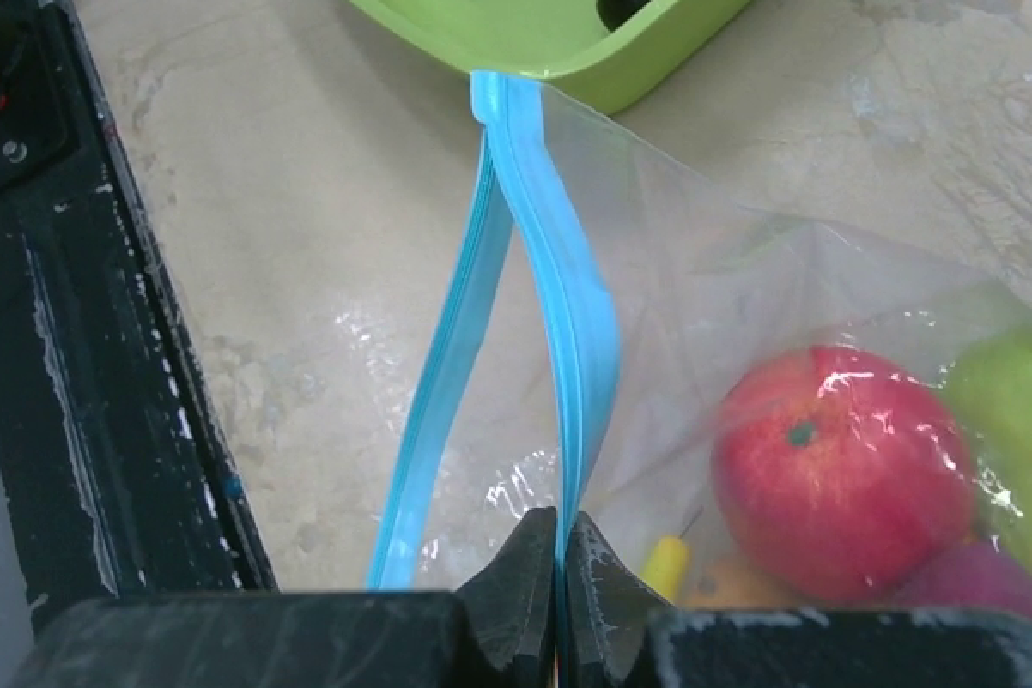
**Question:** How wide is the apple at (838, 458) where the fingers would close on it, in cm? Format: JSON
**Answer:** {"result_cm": 7.2}

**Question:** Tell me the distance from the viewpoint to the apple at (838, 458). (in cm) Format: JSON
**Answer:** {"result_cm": 20.4}

